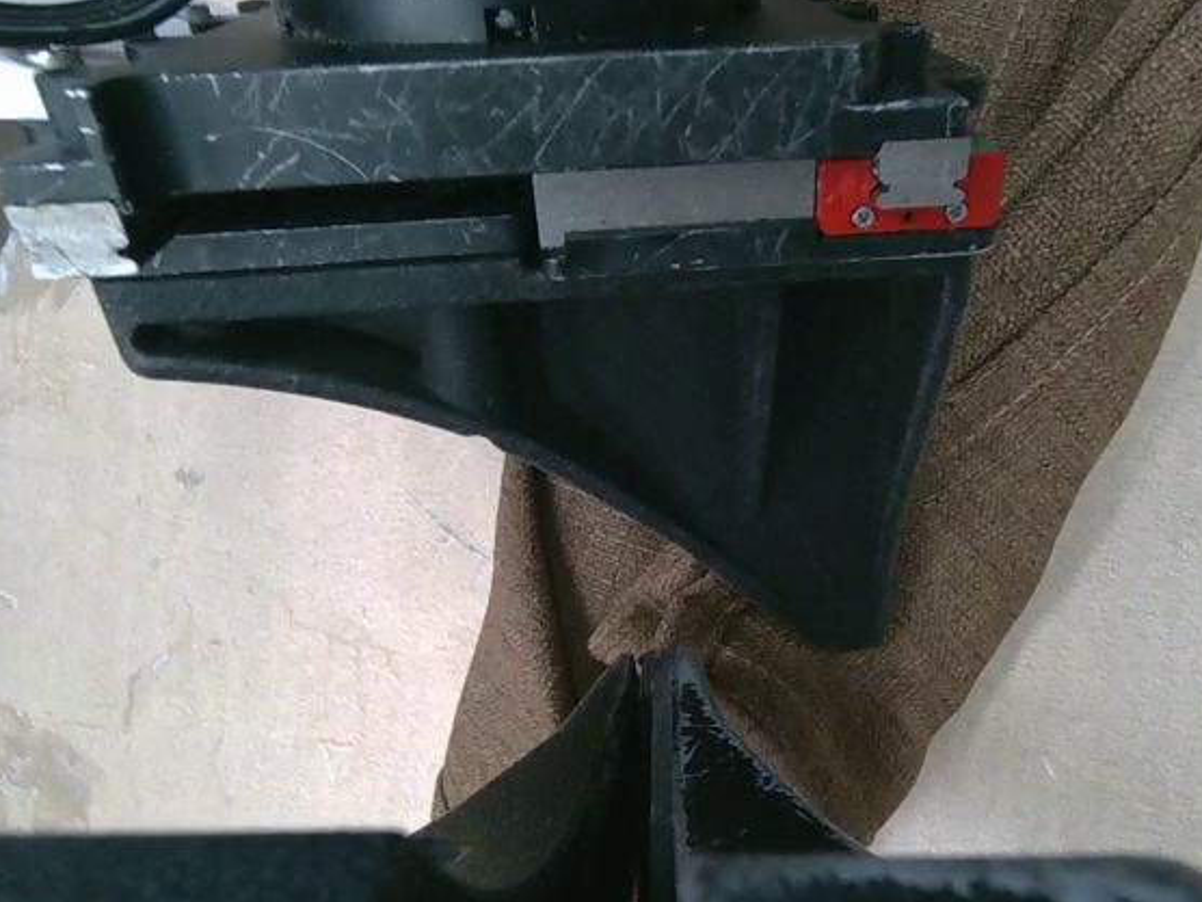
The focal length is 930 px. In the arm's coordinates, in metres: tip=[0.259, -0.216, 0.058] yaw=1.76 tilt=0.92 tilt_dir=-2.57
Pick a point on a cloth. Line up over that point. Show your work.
Cloth: pixel (1133, 72)
Going straight down, the gripper lands at: (727, 650)
Offset right in the picture ≈ 0.069 m
Offset up in the picture ≈ 0.100 m
Picture right, in the arm's axes = (cos(yaw), sin(yaw)) = (cos(1.76), sin(1.76)) = (-0.188, 0.982)
Picture up, in the arm's axes = (-sin(yaw), cos(yaw)) = (-0.982, -0.188)
Move = offset right × picture right + offset up × picture up = 0.069 × (-0.188, 0.982) + 0.100 × (-0.982, -0.188) = (-0.111, 0.049) m
Target = tip + move = (0.259, -0.216) + (-0.111, 0.049) = (0.148, -0.167) m
Length of the move = √((-0.111)² + 0.049²) = 0.121 m
Lined up to begin with (within 0.02 m)? 0.121 ≥ 0.02, so no
